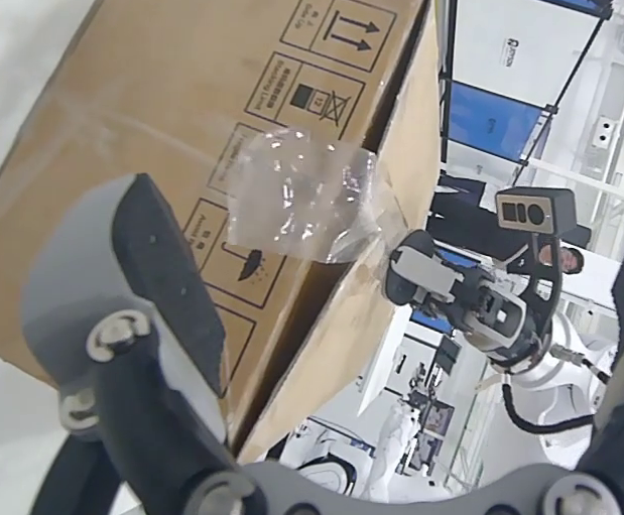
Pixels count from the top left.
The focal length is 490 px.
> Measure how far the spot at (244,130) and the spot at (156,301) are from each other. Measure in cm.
Best guess: 14.1 cm.
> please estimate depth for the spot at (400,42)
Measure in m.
Looks like 0.209 m.
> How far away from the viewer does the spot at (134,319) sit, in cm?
The depth is 8.6 cm.
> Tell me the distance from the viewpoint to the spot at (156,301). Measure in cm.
The camera is 9.7 cm from the spot at (156,301).
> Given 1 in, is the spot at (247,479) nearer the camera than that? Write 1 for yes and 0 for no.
0
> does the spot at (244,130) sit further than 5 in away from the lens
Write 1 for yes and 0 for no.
1
